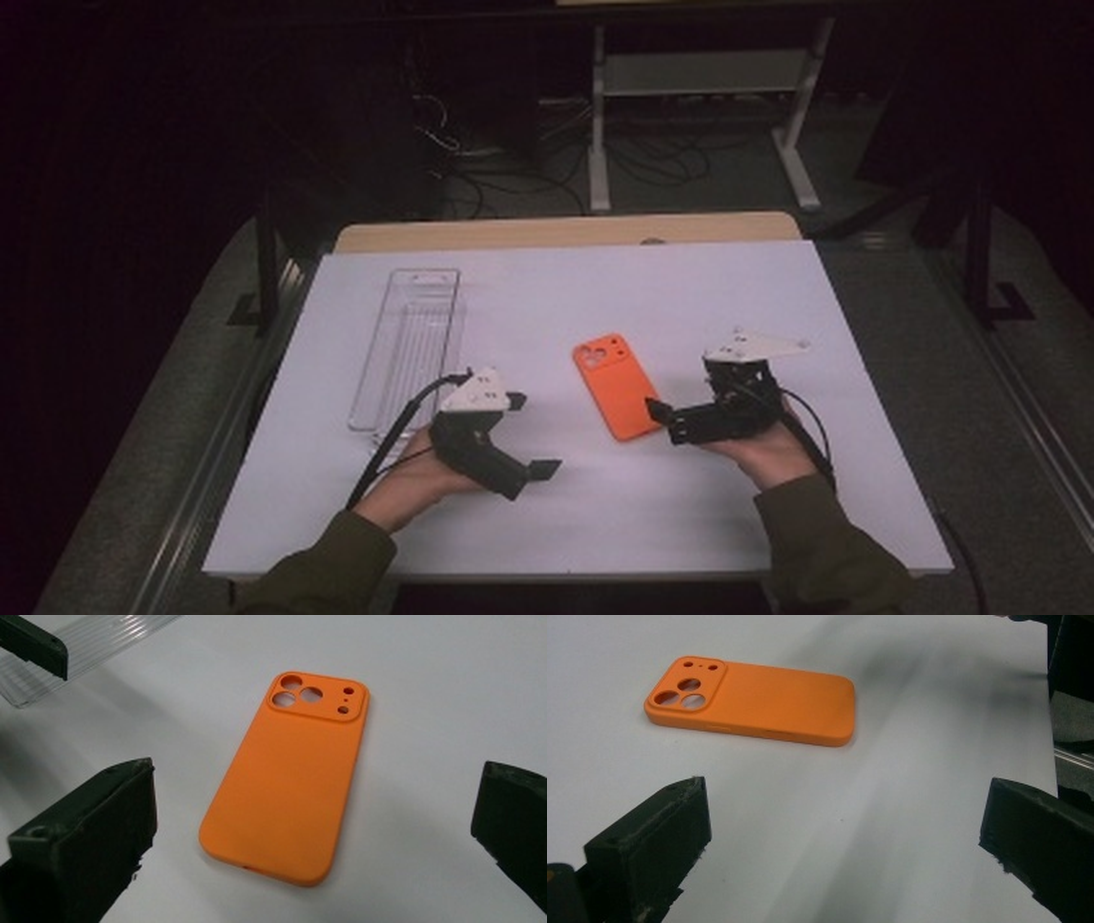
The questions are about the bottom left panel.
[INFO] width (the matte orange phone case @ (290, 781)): 2.9 inches
